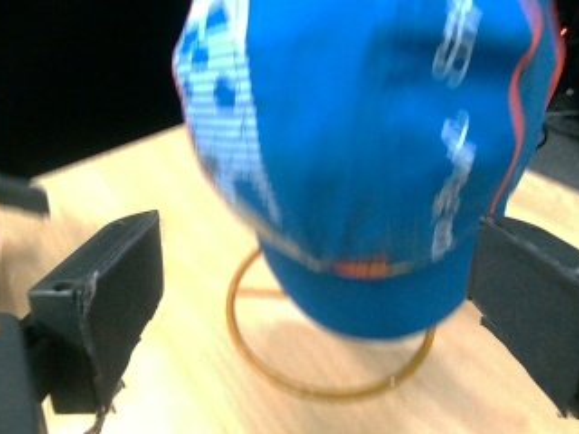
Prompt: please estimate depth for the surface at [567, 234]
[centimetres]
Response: About 35.5 centimetres.

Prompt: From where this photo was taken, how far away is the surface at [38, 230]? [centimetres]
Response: The camera is 38.2 centimetres from the surface at [38, 230].

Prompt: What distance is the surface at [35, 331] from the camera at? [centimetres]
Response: The depth is 6.3 centimetres.

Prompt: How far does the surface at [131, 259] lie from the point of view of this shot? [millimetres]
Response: It's about 78 millimetres away.

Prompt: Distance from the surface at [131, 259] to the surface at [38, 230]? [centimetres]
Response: It comes to 37.5 centimetres.

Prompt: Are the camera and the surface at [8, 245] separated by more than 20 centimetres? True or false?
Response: True.

